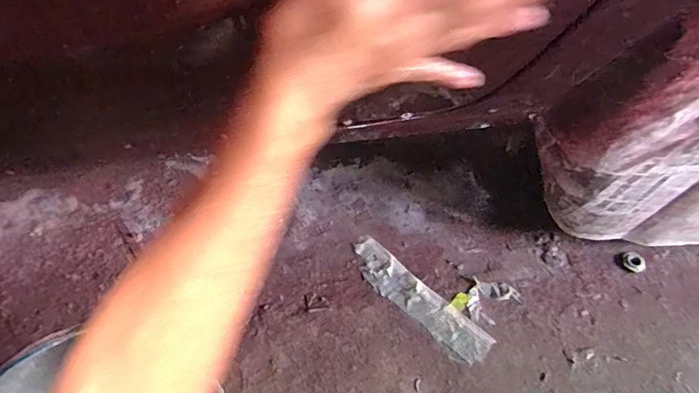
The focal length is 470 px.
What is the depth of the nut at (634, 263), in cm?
71.6
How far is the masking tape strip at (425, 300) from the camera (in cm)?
71.3
